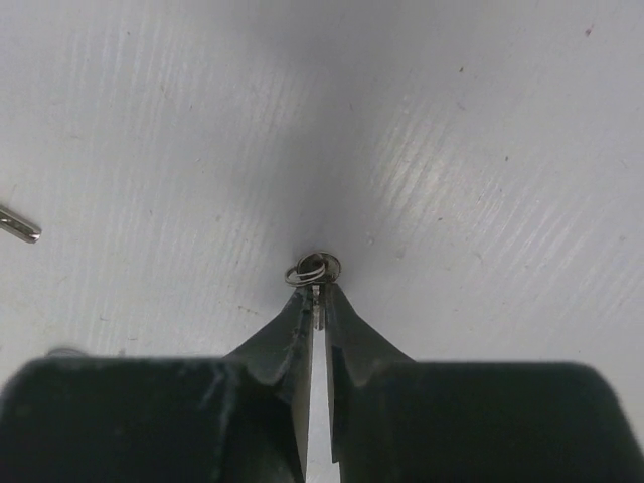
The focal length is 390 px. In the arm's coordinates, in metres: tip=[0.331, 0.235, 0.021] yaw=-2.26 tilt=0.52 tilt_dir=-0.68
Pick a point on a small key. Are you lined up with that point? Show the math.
Small key: pixel (12, 221)
Where the gripper would land: (319, 288)
Gap right in the picture ≈ -0.111 m
Gap up in the picture ≈ 0.028 m
Picture right, in the arm's axes = (cos(yaw), sin(yaw)) = (cos(-2.26), sin(-2.26)) = (-0.636, -0.772)
Picture up, in the arm's axes = (-sin(yaw), cos(yaw)) = (0.772, -0.636)
Move = gap right · picture right + gap up · picture up = -0.111 · (-0.636, -0.772) + 0.028 · (0.772, -0.636) = (0.092, 0.068) m
New position = tip + move = (0.331, 0.235) + (0.092, 0.068) = (0.423, 0.303) m
Distance to move = √(0.092² + 0.068²) = 0.114 m
Lined up (within 0.02 m)? 0.114 ≥ 0.02, so no
